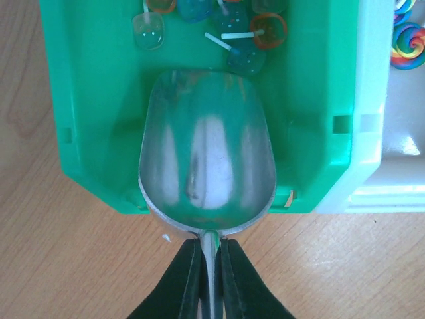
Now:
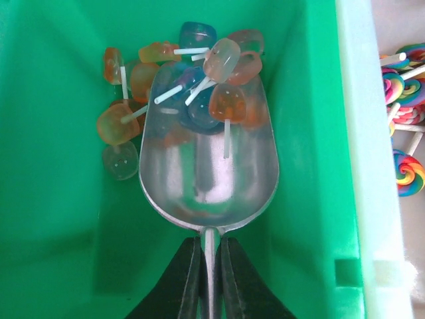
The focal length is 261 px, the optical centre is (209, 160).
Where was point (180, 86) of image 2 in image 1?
out of view
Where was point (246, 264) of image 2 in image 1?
on the gripper
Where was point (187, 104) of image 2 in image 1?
out of view
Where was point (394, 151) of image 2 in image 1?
[409, 25]
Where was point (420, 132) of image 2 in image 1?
out of view
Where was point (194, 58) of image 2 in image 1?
out of view
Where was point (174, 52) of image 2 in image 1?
out of view
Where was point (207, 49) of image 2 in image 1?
out of view
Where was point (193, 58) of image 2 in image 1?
out of view
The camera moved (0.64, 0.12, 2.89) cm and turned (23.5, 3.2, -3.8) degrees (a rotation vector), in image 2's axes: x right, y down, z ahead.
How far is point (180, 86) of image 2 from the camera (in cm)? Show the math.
Match in image 1: out of view, so can't triangulate
Estimated depth ~ 13.4 cm
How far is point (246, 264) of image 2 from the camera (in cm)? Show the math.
Match in image 1: it moves with the camera, so can't triangulate
Estimated depth ~ 7.0 cm
